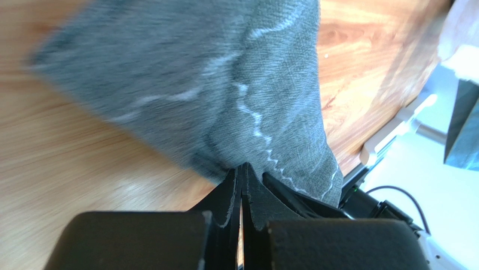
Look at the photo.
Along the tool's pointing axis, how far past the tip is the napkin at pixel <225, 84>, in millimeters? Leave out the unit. 12
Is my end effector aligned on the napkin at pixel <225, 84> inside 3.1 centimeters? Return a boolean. False
